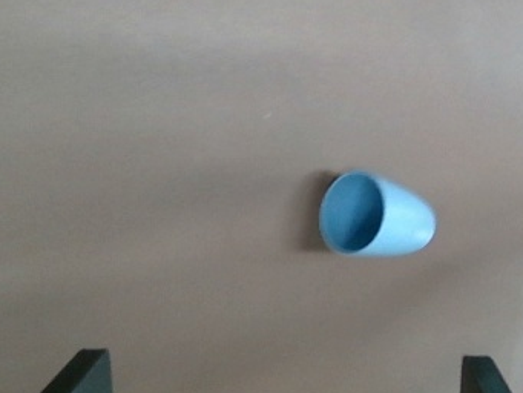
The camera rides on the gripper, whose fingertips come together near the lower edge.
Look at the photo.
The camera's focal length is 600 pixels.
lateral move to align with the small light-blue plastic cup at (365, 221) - Right 0.05 m.
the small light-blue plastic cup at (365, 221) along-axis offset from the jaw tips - 0.43 m.
